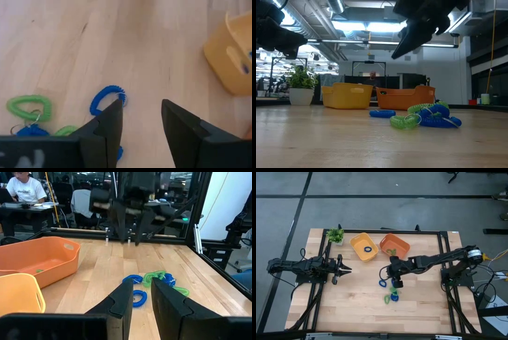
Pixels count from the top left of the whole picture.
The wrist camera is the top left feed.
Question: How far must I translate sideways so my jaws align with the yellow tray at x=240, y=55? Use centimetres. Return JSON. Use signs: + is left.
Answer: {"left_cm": -14.9}

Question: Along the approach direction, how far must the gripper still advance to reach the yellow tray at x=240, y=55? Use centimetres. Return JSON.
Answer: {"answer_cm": 11.8}

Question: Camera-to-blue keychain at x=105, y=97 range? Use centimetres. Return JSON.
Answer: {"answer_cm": 24.2}

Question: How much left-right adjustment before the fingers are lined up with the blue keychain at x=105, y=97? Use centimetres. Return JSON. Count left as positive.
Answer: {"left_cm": 4.6}

